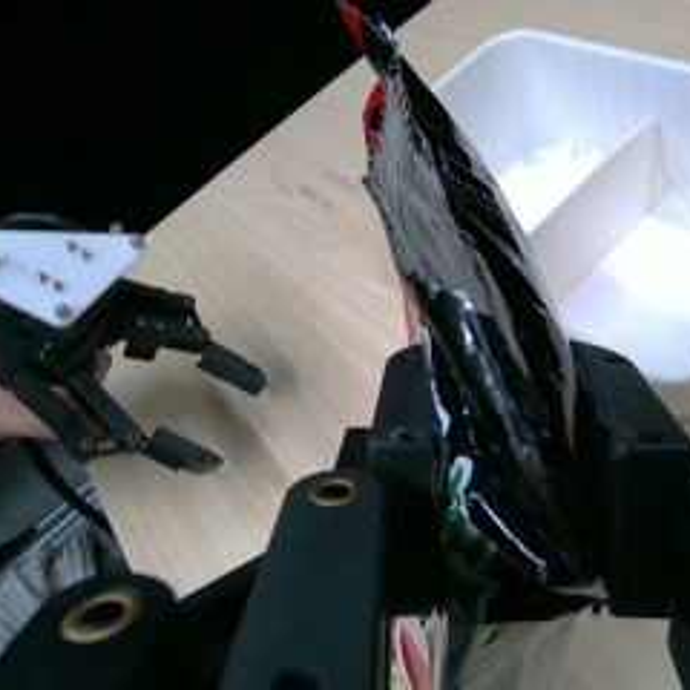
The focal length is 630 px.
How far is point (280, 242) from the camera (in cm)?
50.3
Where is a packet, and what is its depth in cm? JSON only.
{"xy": [467, 288], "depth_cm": 7.8}
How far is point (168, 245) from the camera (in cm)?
55.8
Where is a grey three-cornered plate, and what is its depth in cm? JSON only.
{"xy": [18, 265], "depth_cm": 28.7}
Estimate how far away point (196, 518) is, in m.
0.38
